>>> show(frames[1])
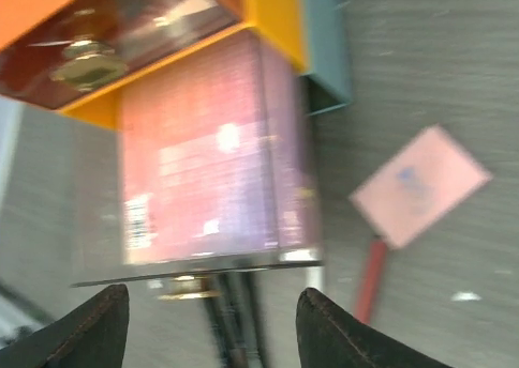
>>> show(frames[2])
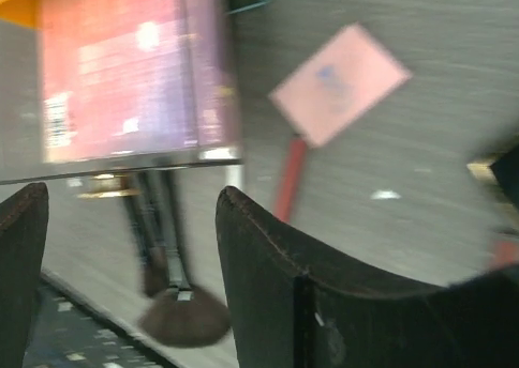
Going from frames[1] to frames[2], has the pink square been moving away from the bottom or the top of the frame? the bottom
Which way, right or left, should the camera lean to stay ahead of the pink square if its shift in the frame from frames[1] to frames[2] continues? left
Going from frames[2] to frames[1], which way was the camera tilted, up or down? up
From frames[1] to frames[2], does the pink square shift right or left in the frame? left
